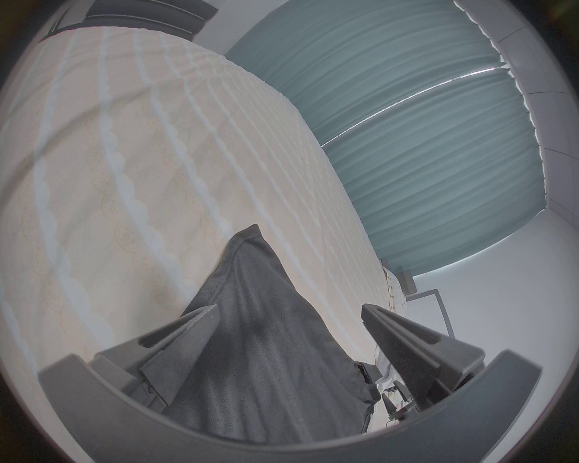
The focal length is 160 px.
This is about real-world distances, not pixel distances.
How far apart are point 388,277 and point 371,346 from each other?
98.9cm

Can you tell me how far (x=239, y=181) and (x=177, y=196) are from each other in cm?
10.0

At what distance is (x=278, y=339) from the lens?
158 mm

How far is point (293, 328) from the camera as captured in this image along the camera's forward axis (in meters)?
0.19

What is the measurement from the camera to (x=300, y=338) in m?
0.19

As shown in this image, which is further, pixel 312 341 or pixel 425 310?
pixel 425 310

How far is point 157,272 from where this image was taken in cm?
10.2

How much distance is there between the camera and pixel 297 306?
206 mm

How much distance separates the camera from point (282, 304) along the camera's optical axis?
0.630ft

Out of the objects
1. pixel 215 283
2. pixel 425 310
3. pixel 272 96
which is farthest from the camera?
pixel 425 310

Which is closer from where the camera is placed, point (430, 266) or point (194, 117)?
point (194, 117)

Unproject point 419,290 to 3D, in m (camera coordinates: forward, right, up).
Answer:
(1.297, 1.373, -0.618)

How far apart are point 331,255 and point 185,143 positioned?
1.230 feet

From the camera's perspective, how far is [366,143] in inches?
44.21

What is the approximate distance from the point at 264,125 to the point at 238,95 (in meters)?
0.11

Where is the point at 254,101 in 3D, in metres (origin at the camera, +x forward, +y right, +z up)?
(0.386, -0.107, 0.399)

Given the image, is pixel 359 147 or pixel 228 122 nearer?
pixel 228 122

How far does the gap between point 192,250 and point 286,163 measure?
1.072 ft

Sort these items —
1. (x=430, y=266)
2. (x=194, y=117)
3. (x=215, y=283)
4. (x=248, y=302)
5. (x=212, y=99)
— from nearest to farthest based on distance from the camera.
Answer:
(x=215, y=283), (x=248, y=302), (x=194, y=117), (x=212, y=99), (x=430, y=266)

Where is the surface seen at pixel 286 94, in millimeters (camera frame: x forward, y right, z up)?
(1146, -20, 1248)

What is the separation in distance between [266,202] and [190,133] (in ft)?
0.51

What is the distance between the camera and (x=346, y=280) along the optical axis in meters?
0.41

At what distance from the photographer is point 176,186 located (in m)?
0.14
